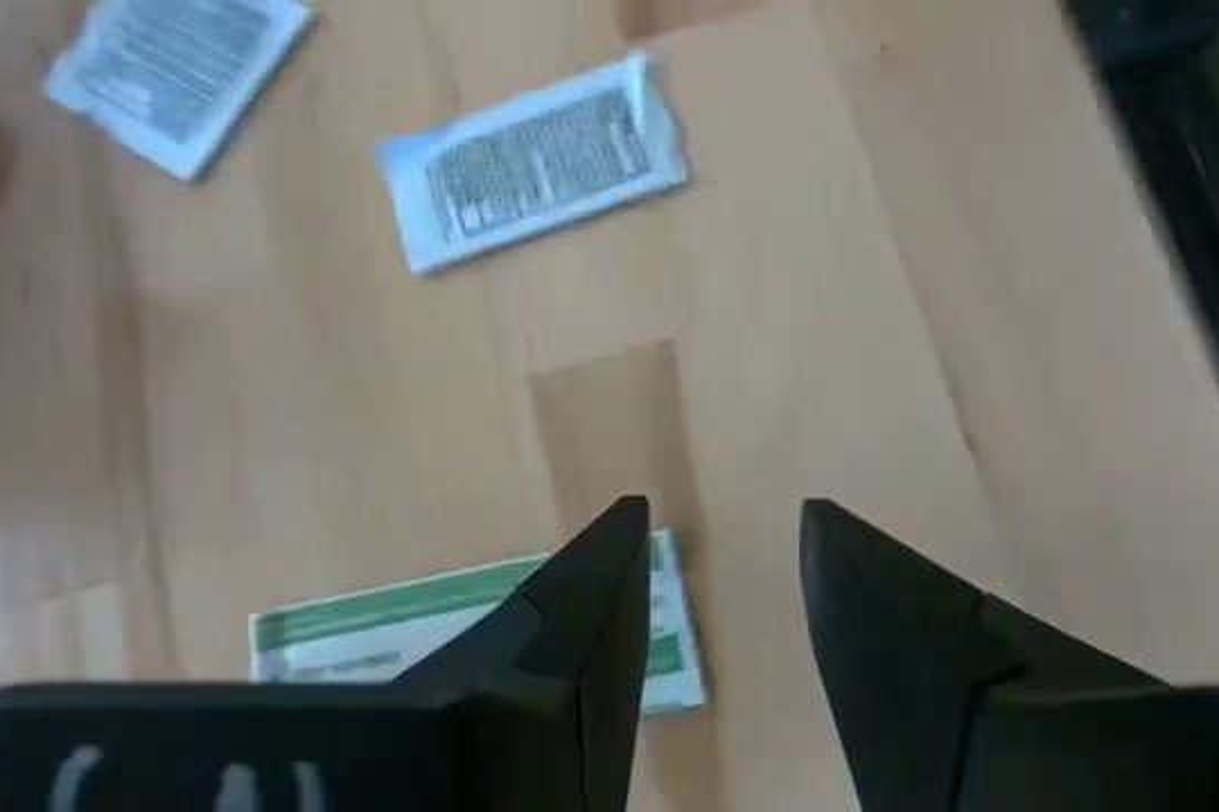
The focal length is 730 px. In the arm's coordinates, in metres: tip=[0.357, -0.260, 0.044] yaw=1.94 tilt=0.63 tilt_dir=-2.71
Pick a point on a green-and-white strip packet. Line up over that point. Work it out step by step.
Green-and-white strip packet: pixel (344, 639)
Spot straight below the gripper: (731, 559)
Offset right in the image ≈ -0.076 m
Offset up in the image ≈ -0.014 m
Image right, in the arm's axes = (cos(yaw), sin(yaw)) = (cos(1.94), sin(1.94)) = (-0.361, 0.933)
Image up, in the arm's axes = (-sin(yaw), cos(yaw)) = (-0.933, -0.361)
Move = offset right × image right + offset up × image up = -0.076 × (-0.361, 0.933) + (-0.014) × (-0.933, -0.361) = (0.040, -0.066) m
New position = tip + move = (0.357, -0.260) + (0.040, -0.066) = (0.397, -0.326) m
Length of the move = √(0.040² + (-0.066)²) = 0.077 m
Lined up before moving (within 0.02 m)? 0.077 ≥ 0.02, so no
